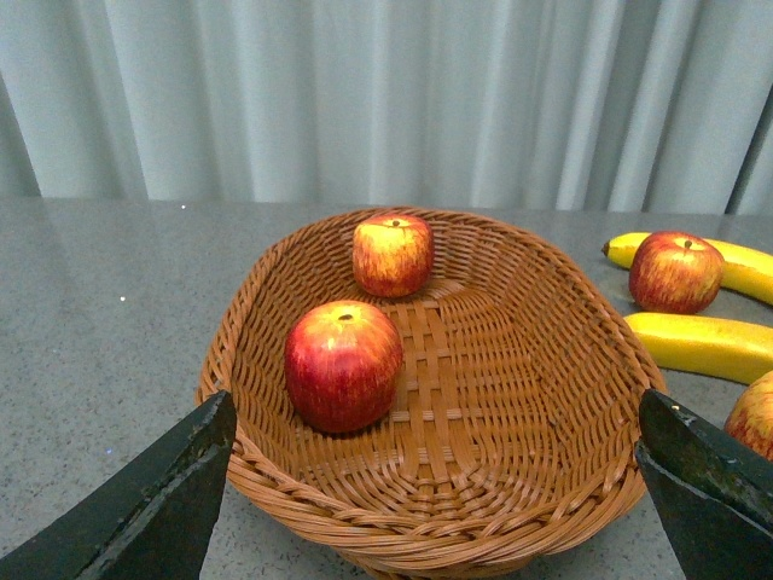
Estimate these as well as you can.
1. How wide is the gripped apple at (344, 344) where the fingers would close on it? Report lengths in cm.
Around 6.5 centimeters
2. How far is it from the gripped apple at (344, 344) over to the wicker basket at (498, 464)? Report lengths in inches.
Around 4.1 inches
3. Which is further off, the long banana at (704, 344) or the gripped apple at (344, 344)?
The long banana
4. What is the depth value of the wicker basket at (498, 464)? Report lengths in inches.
Around 10.2 inches
